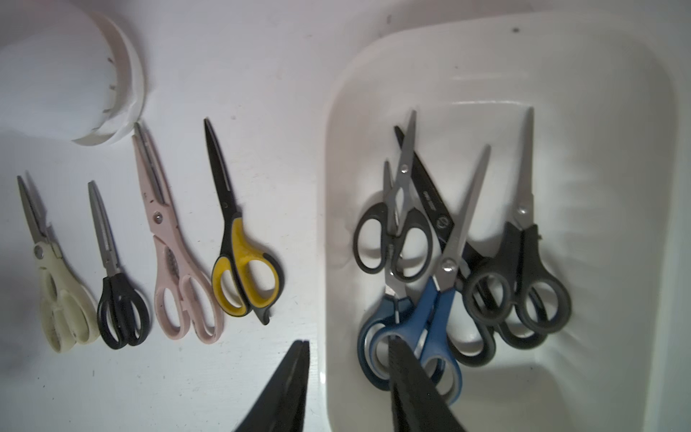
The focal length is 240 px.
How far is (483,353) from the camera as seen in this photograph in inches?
6.97

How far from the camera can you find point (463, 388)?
0.192 metres

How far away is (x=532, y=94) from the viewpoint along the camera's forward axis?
6.43 inches

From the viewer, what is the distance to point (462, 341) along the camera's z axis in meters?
0.189

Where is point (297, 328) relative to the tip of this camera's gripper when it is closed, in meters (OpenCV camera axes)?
(-0.043, 0.046, 0.126)

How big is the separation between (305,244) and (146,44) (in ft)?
0.776

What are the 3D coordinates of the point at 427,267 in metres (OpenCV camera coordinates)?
(0.063, 0.037, 0.183)

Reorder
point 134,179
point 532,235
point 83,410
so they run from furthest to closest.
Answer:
point 83,410 > point 134,179 > point 532,235

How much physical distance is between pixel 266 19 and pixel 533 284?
27.8 centimetres

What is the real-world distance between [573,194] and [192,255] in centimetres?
32.0

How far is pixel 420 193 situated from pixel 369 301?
9.2 cm

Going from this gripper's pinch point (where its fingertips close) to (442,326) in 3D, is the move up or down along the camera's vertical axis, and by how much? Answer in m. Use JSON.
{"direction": "down", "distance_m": 0.024}

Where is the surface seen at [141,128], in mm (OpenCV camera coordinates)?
(-202, -80, 241)

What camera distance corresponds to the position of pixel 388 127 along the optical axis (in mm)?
188

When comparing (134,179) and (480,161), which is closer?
(480,161)

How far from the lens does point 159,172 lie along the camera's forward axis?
0.239 m

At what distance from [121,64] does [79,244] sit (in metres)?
0.198

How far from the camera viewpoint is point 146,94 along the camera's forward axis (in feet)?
0.777

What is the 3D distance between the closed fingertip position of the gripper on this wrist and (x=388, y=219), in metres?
0.111

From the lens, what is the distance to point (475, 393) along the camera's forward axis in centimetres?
19.0

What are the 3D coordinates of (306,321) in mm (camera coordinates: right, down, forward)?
(-33, 89, 219)

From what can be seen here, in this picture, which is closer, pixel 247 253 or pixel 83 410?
pixel 247 253

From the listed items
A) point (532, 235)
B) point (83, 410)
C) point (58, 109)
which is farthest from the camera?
point (83, 410)

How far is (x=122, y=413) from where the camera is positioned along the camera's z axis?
0.922ft

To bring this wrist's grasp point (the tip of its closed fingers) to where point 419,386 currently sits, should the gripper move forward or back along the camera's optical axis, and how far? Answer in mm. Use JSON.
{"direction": "back", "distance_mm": 27}

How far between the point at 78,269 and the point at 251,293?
229 millimetres
